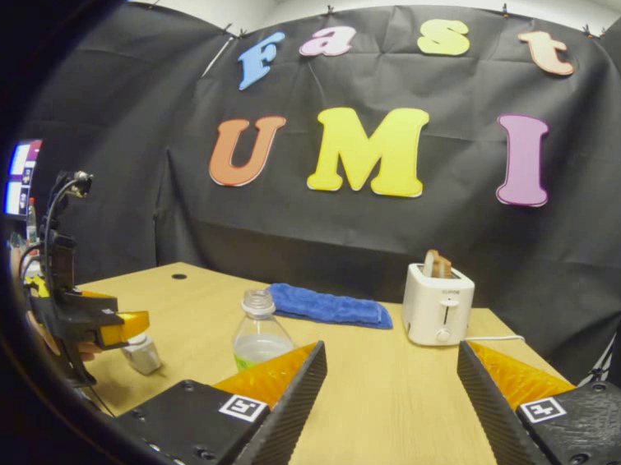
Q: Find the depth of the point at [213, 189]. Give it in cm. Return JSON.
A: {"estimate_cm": 101.4}
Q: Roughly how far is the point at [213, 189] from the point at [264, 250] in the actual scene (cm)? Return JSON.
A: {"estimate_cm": 38.2}
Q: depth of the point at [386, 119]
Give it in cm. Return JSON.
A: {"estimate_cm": 70.9}
